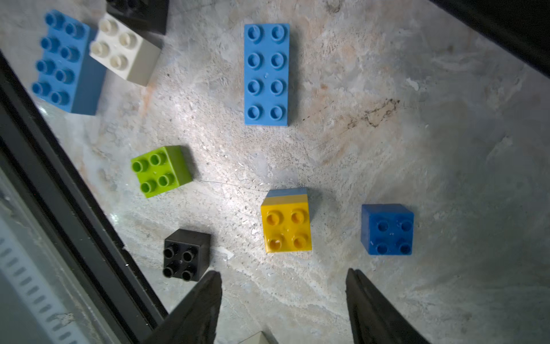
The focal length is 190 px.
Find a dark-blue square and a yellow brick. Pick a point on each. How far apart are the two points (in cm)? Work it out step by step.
Dark-blue square: at (386, 220), depth: about 14.2 cm
Yellow brick: at (285, 210), depth: about 13.2 cm
Difference across the image: about 7.5 cm
Depth difference = 14.2 - 13.2 = 1.0 cm
Distance = sqrt(difference across the image^2 + depth difference^2) = sqrt(7.5^2 + 1.0^2) = 7.6 cm
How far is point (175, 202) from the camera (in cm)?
17.3
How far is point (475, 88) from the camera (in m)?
0.140
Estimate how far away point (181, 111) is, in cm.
15.7
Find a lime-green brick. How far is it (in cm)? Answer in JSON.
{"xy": [159, 167], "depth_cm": 15.0}
